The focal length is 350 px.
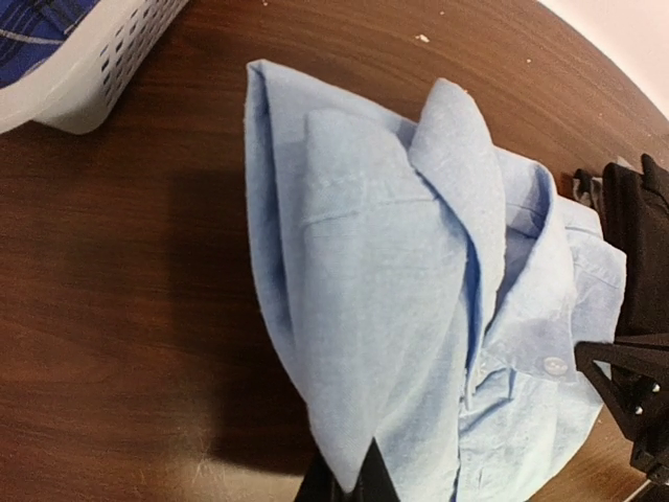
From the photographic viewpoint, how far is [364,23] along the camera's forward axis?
0.221m

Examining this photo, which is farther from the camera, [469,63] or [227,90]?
[469,63]

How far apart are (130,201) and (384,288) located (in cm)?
15.3

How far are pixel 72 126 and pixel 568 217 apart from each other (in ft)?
0.940

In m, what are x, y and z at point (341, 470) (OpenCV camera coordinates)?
(0.000, 0.048, 0.071)

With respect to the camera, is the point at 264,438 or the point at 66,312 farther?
the point at 264,438

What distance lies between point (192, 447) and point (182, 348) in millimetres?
58

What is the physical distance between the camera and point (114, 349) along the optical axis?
156 mm

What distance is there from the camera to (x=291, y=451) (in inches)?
7.33

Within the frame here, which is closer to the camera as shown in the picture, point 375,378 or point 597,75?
point 375,378

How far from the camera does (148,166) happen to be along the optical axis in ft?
0.552

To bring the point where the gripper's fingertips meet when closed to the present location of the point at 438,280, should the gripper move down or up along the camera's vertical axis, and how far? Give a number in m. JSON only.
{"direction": "up", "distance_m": 0.048}

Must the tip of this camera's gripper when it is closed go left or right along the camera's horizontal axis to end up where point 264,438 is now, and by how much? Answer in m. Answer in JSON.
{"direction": "left", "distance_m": 0.046}

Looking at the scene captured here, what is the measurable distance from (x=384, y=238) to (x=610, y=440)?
1.531 feet

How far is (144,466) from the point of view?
15.5cm

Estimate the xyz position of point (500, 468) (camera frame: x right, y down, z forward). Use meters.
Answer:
(0.097, 0.127, 0.177)

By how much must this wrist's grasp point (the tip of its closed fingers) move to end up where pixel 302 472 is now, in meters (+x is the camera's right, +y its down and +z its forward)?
(-0.026, 0.076, 0.095)

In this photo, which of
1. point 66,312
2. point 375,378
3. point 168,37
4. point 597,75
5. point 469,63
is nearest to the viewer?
point 375,378

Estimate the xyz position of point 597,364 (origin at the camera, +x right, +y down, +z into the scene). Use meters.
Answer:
(0.171, 0.070, 0.188)

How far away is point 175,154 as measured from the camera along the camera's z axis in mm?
173

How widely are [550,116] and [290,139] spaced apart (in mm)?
322

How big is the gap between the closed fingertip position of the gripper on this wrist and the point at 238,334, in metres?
0.106

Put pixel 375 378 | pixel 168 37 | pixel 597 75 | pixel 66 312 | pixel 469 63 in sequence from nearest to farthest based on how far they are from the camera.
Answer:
pixel 375 378 → pixel 66 312 → pixel 168 37 → pixel 469 63 → pixel 597 75

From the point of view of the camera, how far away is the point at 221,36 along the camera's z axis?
0.184 meters

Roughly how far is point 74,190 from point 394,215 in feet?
0.576

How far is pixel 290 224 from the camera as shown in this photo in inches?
3.23

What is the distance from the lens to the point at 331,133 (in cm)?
8.2
